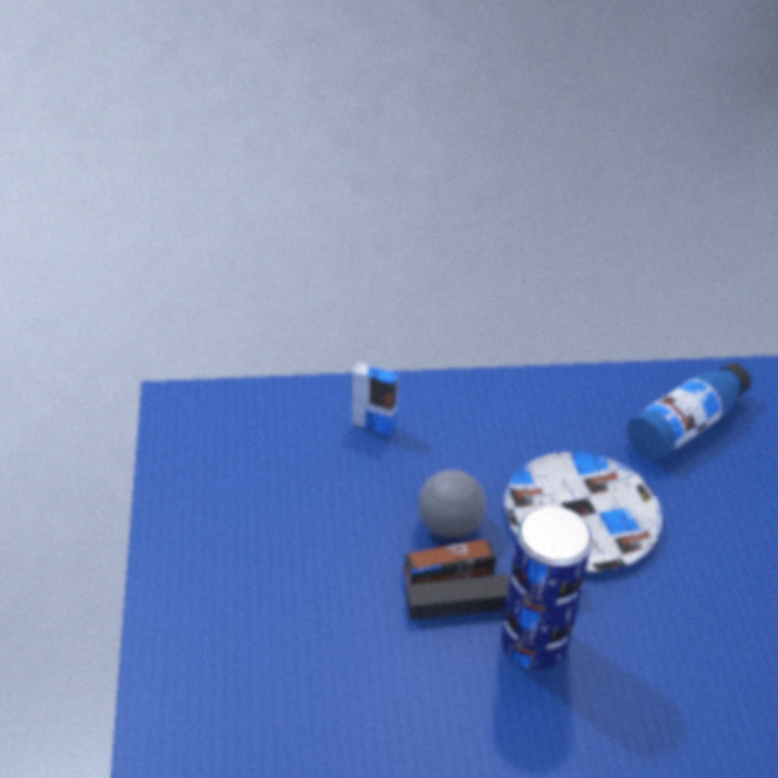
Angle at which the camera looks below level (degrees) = 43
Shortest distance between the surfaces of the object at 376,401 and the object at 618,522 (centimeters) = 12
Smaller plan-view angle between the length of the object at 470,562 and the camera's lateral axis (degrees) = 14
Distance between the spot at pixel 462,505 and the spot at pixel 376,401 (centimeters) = 15
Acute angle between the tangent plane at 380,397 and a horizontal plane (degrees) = 90
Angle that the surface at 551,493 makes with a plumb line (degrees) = 90
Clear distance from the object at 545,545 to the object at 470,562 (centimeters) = 5
